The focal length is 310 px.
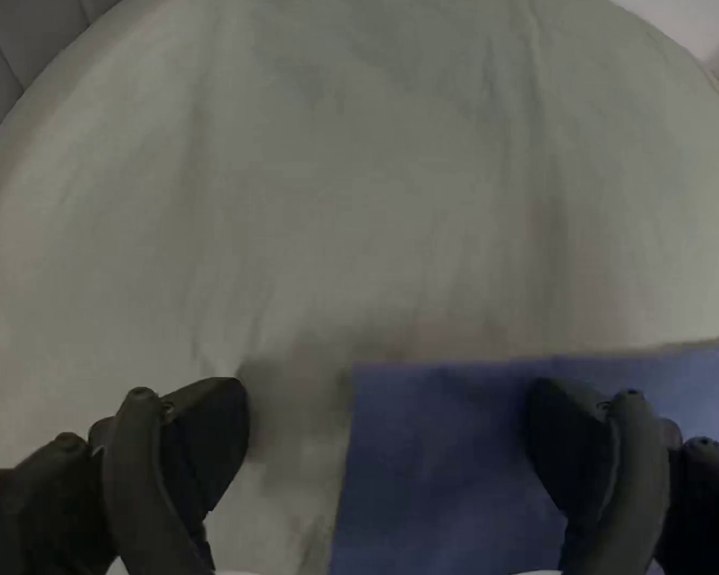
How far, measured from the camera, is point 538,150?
12.2cm

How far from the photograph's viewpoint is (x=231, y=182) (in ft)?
0.37

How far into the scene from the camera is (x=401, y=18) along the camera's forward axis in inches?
6.16

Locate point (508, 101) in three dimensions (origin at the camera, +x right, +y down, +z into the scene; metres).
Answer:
(0.081, -0.100, 0.132)

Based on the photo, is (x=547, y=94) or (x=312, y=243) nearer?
(x=312, y=243)

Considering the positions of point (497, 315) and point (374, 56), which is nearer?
point (497, 315)

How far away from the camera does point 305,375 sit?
0.312 feet

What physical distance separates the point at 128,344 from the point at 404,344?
10.2 cm

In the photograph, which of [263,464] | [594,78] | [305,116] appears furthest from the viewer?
[594,78]

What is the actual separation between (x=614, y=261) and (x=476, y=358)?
83 millimetres

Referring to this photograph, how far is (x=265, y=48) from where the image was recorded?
14.3 centimetres

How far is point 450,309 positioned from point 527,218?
5.3 cm

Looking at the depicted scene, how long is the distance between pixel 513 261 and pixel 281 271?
0.08 metres

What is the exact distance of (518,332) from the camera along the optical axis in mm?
98

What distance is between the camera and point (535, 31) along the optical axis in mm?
166

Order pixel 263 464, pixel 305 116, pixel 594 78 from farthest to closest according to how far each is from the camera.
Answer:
pixel 594 78 → pixel 305 116 → pixel 263 464

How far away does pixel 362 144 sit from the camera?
12.0 cm

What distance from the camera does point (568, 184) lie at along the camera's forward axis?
4.60 inches

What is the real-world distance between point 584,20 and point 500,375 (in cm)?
41.3

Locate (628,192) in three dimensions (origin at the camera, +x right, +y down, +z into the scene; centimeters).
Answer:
(14.6, -4.6, 11.7)

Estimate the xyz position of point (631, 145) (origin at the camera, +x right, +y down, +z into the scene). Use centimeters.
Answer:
(17.5, -8.5, 12.9)

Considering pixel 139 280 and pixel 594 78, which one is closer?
pixel 139 280

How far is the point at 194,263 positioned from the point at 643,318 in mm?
188
